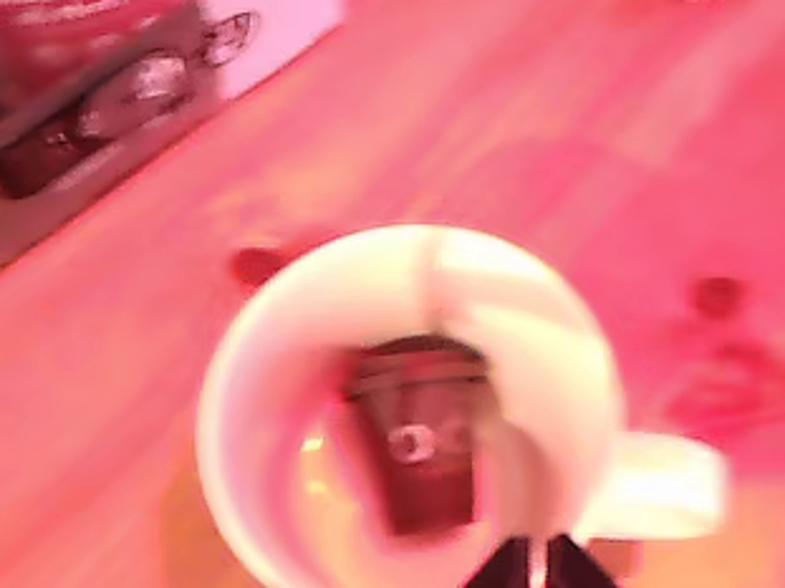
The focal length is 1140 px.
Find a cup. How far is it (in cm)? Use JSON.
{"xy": [311, 511], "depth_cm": 28.7}
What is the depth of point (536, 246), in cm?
32.4
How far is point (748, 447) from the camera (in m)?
0.309
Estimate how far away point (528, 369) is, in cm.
26.2
